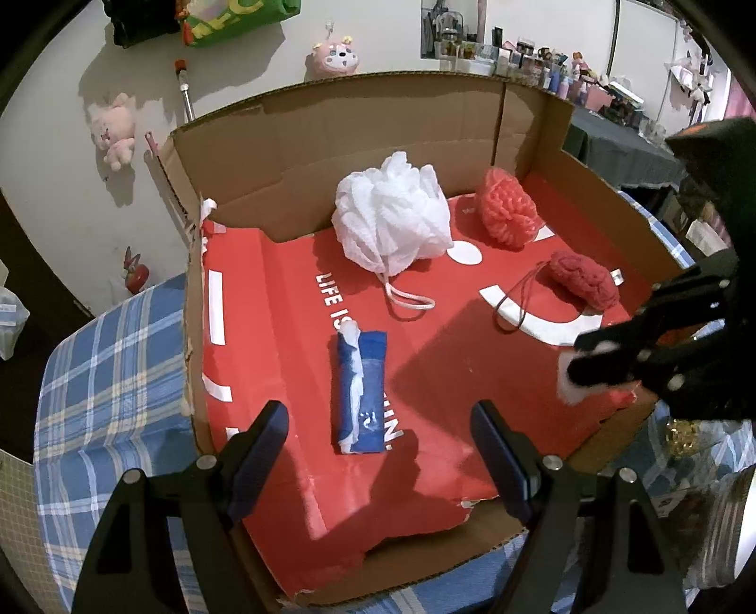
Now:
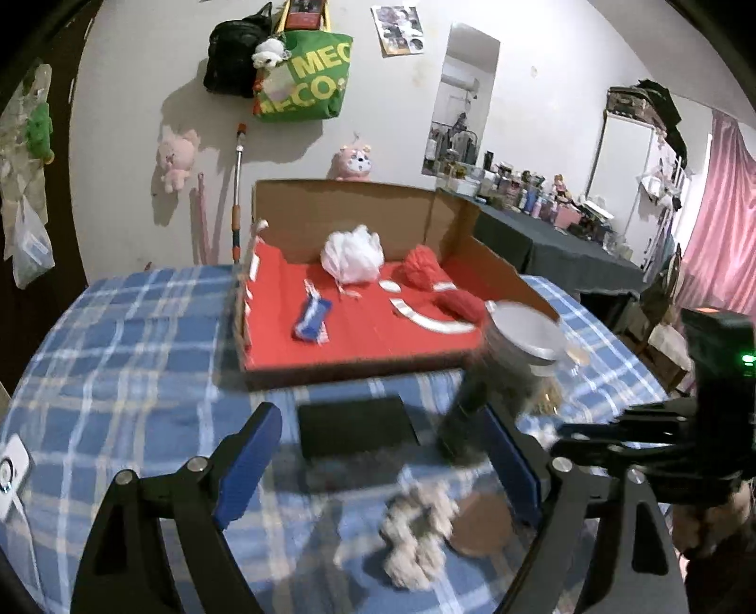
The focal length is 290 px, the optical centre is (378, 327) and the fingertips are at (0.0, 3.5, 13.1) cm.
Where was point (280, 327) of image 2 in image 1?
[303, 425]
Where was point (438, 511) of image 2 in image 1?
out of view
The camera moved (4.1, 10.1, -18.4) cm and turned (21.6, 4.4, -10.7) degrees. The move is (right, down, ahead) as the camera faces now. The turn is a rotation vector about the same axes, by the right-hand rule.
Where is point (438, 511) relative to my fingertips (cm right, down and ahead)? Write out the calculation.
Same point in image 1: out of view, so can't triangulate
Estimated depth ≈ 15.9 cm
Right of the camera ≈ 3.9 cm
Down from the camera ≈ 12.0 cm
Offset = (right, down, depth) - fingertips = (3.9, 12.0, 15.9) - (0.0, 3.5, 13.1) = (3.9, 8.5, 2.8) cm
Between the fingers? no
